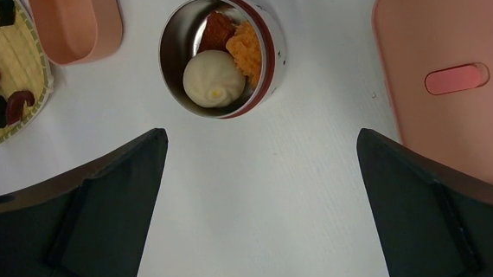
**Would the gripper still be short of the round bowl seen at (181,36) after advancing 10 cm in the direction it points?**
Yes.

**From the jaws, how far left or right is the round bowl seen at (181,36)? Measure in cm.**
7.9 cm to the left.

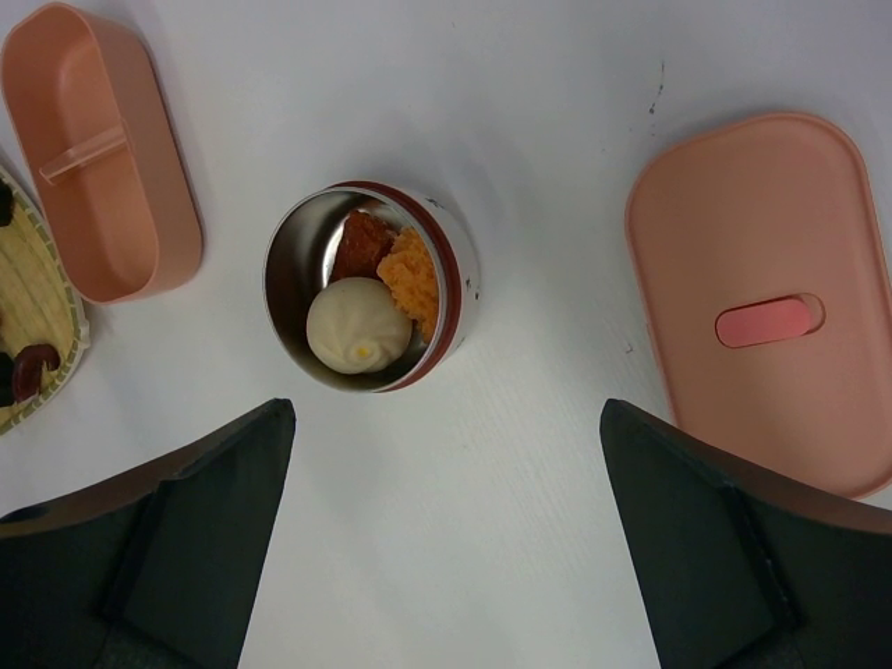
**Would the gripper still be short of the round bowl seen at (301,251) after advancing 30 cm in the direction it points?**
No.

**From the jaws, how far left or right is the round bowl seen at (301,251)? Measure in cm.**
8.3 cm to the left.

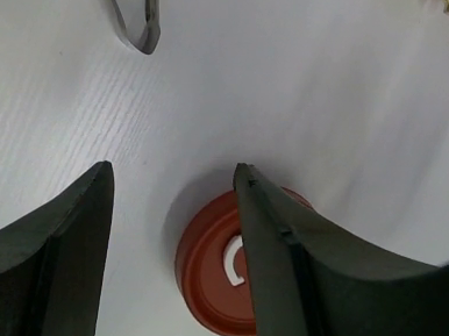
**Would the gripper still be short of the red round lid seen at (211,259) after advancing 2.7 cm in the direction it points?**
Yes.

**From the jaws, how far left or right is the red round lid seen at (211,259)? Measure in cm.**
2.1 cm to the right.

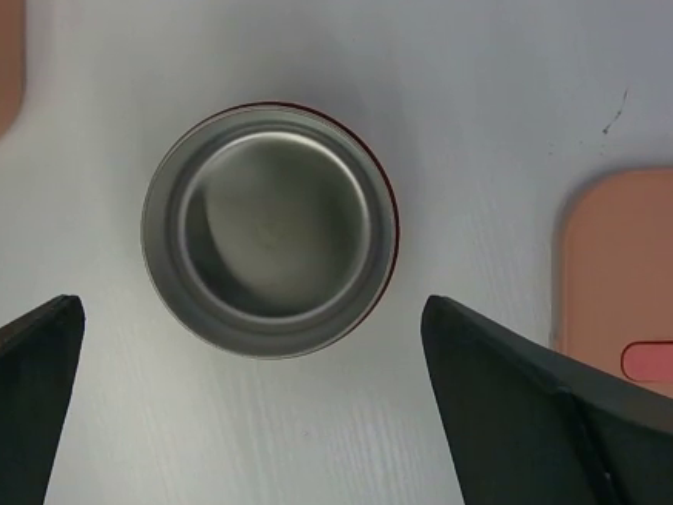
**Would the gripper still be short of the round metal container seen at (270,219) after advancing 6 cm in the direction it points?**
Yes.

**From the jaws, how far left or right is the round metal container seen at (270,219)? Measure in cm.**
0.9 cm to the right.

